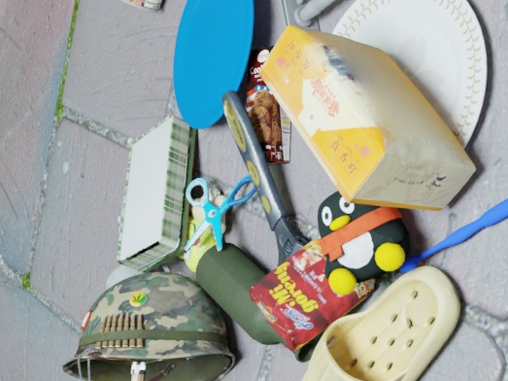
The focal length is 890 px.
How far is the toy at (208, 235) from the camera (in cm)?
122.0
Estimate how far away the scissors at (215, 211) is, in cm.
116.5
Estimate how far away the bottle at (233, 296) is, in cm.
110.9
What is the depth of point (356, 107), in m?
0.858
